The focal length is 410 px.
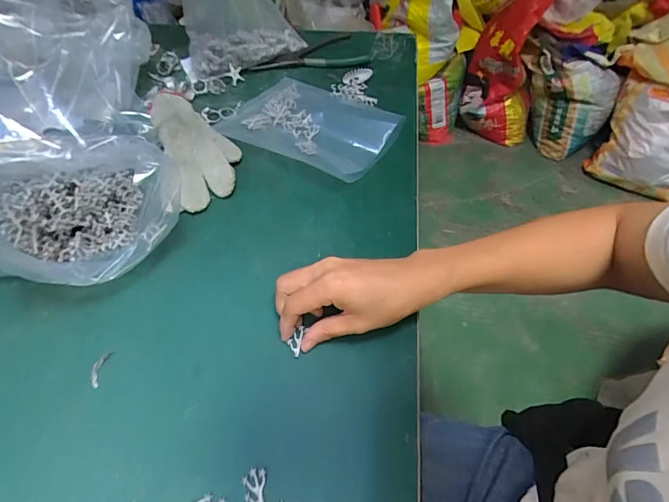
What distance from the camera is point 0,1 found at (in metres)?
0.42

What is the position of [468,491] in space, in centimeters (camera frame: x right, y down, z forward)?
(12.6, 22.7, 38.7)

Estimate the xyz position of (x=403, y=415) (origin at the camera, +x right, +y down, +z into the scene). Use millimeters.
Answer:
(53, 126, 314)

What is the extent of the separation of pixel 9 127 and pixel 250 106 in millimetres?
271

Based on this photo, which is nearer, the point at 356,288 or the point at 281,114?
the point at 356,288

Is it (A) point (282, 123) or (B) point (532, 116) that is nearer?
(A) point (282, 123)

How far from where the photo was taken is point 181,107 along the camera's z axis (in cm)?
50.8

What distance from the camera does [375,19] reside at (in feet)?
5.09

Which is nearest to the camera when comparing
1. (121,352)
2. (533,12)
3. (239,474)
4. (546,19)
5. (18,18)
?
(239,474)

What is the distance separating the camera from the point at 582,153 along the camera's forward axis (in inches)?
63.10

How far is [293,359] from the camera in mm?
338

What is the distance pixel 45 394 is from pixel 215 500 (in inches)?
6.58

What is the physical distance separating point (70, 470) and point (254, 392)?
140 mm

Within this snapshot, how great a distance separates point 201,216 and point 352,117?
221 millimetres

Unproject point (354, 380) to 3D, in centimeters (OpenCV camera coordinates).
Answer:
(1.6, 10.4, 32.7)

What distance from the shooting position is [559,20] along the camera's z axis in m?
1.47

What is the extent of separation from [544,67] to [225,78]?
1.31 meters

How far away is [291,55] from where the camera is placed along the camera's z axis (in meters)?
0.59

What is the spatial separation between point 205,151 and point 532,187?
1447mm

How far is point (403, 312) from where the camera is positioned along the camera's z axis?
12.58 inches

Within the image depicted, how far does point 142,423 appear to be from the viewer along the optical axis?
12.16 inches

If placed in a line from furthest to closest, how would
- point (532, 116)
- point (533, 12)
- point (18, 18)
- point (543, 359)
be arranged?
point (532, 116) > point (533, 12) > point (543, 359) > point (18, 18)
